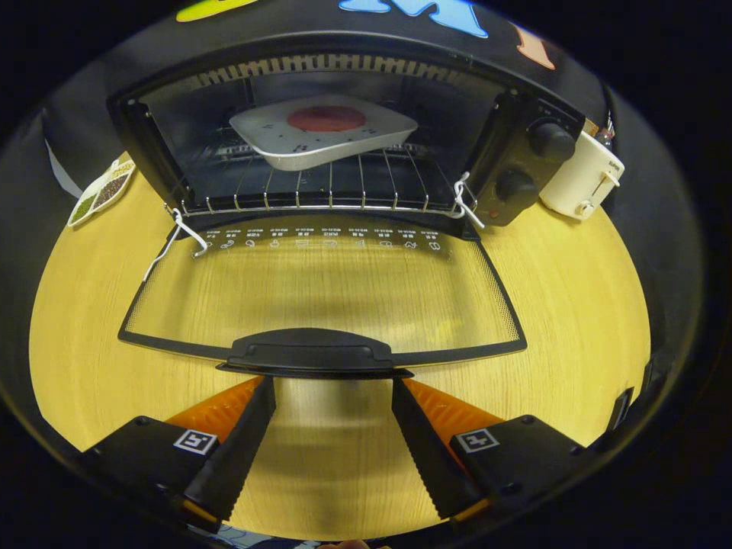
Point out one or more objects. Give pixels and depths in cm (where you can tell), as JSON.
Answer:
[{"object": "white pop-up toaster", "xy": [582, 178]}, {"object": "black toaster oven", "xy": [522, 152], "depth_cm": 14.0}, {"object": "white square plate", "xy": [307, 149], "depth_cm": 16.2}, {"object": "wire rack", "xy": [332, 186]}]

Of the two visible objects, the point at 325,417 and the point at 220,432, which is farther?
the point at 325,417

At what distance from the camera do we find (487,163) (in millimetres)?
160

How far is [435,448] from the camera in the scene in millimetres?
70

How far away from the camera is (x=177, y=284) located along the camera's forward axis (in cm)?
16.5

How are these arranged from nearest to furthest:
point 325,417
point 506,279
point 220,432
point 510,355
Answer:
point 220,432 < point 325,417 < point 510,355 < point 506,279

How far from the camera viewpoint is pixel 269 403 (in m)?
0.125

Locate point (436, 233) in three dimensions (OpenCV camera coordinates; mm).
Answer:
(55, -36, 187)

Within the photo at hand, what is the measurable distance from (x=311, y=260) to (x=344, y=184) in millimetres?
77

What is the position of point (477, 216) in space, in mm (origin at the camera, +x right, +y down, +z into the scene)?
(110, -66, 223)

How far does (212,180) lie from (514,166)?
0.246 m

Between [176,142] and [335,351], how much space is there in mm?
207

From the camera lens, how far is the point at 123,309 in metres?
0.150

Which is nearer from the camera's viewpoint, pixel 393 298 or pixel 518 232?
pixel 393 298

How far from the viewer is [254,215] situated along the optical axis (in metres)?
0.163

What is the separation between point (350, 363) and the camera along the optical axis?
126 millimetres

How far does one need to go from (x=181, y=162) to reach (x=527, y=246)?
355mm

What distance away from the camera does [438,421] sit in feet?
0.293
